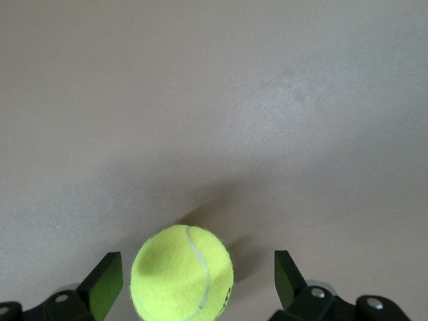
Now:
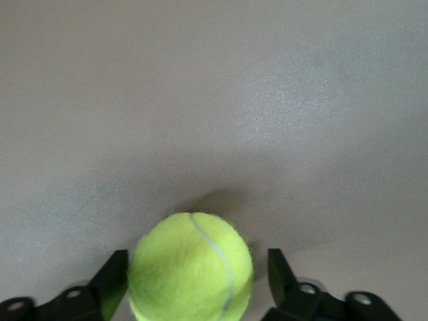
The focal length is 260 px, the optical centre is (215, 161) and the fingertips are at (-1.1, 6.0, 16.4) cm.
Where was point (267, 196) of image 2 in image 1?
[258, 195]
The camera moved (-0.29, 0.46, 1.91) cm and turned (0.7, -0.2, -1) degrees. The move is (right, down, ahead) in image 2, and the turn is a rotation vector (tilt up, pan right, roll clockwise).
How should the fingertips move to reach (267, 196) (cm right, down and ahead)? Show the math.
Same point in image 1: (258, 195)
Lens distortion: small
Corrected for the turn = (258, 195) rotated by (-0.7, 0.2, 1) degrees = (258, 199)
Shift in x = 258 - 267 = -9 px, too small to triangulate
Depth by eye ≈ 17.6 cm
Right of the camera = (x - centre x) * depth / focal length = (267 - 215) * 17.6 / 260 = 3.5 cm
Down from the camera = (y - centre y) * depth / focal length = (196 - 161) * 17.6 / 260 = 2.4 cm
Offset = (right, down, depth) - fingertips = (3.5, 2.4, 17.6) - (-1.1, 6.0, 16.4) = (4.6, -3.6, 1.2) cm
Would the fingertips close on that exact spot? no
